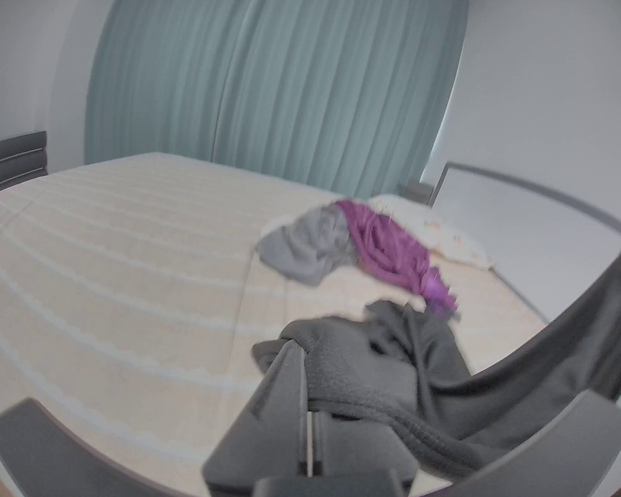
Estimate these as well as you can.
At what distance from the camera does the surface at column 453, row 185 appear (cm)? The depth of the surface at column 453, row 185 is 107.7 centimetres.
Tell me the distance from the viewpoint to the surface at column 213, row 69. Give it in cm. The camera is separated from the surface at column 213, row 69 by 108.2 centimetres.
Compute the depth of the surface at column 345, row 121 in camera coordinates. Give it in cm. In camera coordinates, the surface at column 345, row 121 has a depth of 131.7 centimetres.
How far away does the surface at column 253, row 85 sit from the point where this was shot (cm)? From the viewpoint of this photo, the surface at column 253, row 85 is 117.1 centimetres away.
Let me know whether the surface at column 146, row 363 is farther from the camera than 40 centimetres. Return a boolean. false
